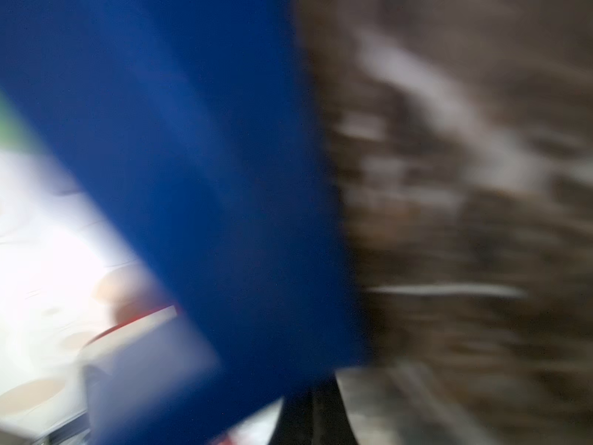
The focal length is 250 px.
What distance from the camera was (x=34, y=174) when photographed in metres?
0.321

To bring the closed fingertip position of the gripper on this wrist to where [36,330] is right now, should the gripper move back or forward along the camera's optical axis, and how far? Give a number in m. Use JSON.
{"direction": "forward", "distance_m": 0.372}

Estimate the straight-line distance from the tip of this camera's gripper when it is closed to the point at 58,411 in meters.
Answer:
0.889

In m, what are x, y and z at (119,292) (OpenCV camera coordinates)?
(-0.345, 0.128, 0.517)

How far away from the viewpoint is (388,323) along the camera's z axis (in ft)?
0.224

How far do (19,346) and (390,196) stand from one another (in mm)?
683

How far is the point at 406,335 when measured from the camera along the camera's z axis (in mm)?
64

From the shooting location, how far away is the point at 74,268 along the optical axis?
43.1 cm

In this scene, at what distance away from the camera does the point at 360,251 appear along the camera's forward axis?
6.9cm

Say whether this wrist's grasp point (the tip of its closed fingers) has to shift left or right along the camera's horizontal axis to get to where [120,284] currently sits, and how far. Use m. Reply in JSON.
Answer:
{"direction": "left", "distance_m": 0.344}

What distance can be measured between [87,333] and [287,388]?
0.654 m

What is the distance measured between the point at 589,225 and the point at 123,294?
64.3cm

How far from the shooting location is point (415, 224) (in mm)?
53

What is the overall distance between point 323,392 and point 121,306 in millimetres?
610

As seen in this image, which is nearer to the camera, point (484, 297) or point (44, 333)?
point (484, 297)

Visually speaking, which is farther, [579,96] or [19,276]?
[19,276]

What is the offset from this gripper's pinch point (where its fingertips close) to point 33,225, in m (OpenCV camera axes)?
(-0.355, -0.047, 0.261)

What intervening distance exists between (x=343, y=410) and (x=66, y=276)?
1.747 feet

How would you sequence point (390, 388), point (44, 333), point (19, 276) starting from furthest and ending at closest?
1. point (44, 333)
2. point (19, 276)
3. point (390, 388)

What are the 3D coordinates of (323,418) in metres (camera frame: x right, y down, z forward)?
(0.007, 0.047, 0.064)

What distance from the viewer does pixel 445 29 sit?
0.127ft

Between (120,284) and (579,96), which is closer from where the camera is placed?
(579,96)

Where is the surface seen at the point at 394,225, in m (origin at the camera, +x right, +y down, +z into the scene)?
(0.023, 0.001, 0.057)

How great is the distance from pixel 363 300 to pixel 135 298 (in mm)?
613

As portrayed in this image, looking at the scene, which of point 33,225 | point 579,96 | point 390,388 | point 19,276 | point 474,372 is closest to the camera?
point 579,96

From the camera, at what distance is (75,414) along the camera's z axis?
2.285 ft

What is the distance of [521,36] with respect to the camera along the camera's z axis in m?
0.032
